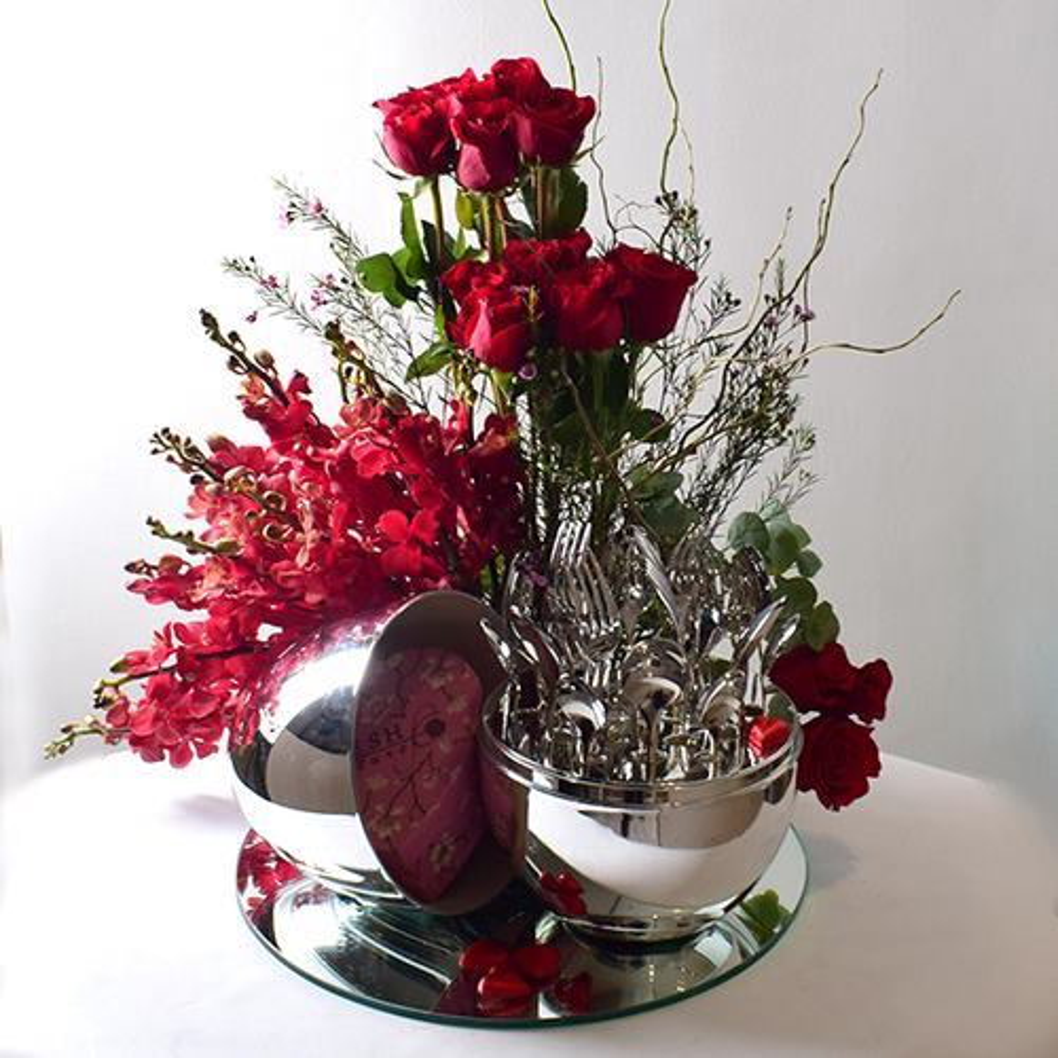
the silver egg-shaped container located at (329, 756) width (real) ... 20 centimetres
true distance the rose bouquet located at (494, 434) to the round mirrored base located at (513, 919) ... 34 centimetres
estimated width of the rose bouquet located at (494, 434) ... 60 centimetres
